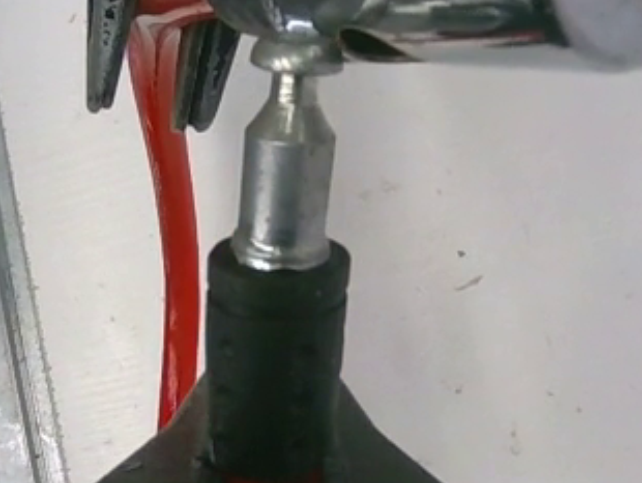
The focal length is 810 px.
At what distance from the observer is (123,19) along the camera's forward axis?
15.4cm

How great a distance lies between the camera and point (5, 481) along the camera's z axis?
1.385ft

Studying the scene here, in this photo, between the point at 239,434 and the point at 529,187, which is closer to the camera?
the point at 239,434

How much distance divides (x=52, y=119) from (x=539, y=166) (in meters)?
0.27

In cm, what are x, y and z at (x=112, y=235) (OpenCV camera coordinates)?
(-11.5, -0.3, 43.9)

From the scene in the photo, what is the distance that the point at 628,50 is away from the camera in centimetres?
6.2

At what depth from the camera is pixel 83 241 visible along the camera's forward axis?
438 mm

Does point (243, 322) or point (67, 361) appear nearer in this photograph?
point (243, 322)

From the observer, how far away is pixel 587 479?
16.36 inches

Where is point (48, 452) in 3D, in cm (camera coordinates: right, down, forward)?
(-14.8, 11.4, 42.4)

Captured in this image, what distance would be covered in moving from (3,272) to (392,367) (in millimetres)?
221

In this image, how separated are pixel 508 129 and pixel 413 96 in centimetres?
5.4

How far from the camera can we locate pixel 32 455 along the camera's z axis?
1.392 feet

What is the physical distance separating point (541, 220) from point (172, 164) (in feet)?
0.96

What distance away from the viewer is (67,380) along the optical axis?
428mm

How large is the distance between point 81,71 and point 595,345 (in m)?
0.32

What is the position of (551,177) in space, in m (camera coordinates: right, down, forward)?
(0.123, -0.034, 0.440)

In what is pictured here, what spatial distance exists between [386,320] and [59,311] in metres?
0.18

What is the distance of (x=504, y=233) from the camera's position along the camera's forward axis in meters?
0.44

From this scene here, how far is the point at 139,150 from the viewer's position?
44.5 cm

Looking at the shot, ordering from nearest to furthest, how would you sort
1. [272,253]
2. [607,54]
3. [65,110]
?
1. [607,54]
2. [272,253]
3. [65,110]

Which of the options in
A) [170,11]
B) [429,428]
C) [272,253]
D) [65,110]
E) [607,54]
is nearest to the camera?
[607,54]
